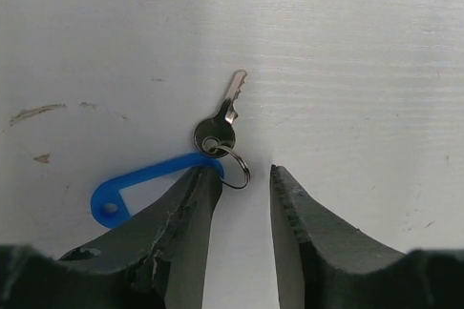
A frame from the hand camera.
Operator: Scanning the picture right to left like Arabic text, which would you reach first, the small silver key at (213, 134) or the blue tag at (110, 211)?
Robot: the small silver key
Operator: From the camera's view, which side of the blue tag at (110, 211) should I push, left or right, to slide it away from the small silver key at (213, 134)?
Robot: right
